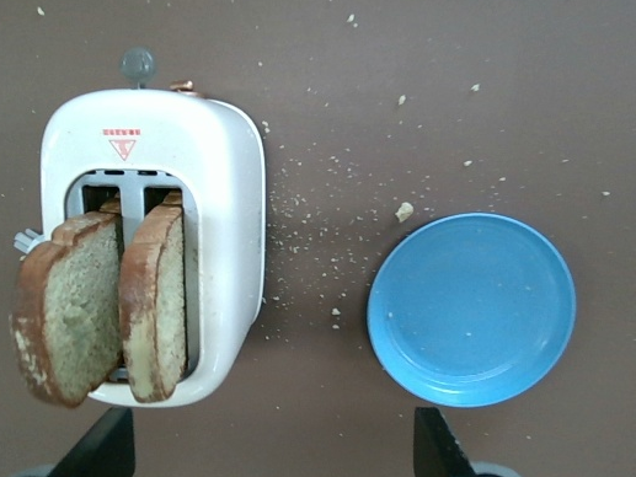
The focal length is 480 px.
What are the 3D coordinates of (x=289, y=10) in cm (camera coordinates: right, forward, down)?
(-2.6, 42.9, -20.7)

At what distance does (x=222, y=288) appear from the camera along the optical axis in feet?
1.04

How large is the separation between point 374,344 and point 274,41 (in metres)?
0.30

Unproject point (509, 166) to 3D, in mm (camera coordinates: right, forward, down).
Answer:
(182, 456, -68)

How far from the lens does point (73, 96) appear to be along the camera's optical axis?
1.458 feet

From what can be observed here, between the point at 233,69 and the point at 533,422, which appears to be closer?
the point at 233,69

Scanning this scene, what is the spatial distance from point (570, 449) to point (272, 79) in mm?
495

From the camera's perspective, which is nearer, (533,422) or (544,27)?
(544,27)

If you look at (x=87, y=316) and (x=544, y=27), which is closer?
(x=87, y=316)

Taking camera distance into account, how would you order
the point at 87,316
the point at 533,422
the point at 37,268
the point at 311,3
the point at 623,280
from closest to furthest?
the point at 37,268 → the point at 87,316 → the point at 311,3 → the point at 623,280 → the point at 533,422

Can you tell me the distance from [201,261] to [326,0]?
0.27 m

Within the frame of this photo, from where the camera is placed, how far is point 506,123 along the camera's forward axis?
448 millimetres

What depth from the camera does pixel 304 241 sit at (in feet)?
1.55

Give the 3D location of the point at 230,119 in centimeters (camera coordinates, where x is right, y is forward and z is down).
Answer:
(-6.4, 34.9, -8.7)

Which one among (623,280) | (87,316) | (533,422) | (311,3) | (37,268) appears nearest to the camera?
(37,268)

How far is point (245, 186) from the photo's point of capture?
35.5cm

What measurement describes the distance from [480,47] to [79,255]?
14.81 inches

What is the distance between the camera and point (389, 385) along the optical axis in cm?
50.3

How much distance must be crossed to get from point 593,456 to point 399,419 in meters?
0.21

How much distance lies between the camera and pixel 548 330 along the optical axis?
1.558 feet

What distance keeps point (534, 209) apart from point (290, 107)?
0.25m

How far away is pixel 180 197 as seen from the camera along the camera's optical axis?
0.33m

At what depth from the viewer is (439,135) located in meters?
0.45
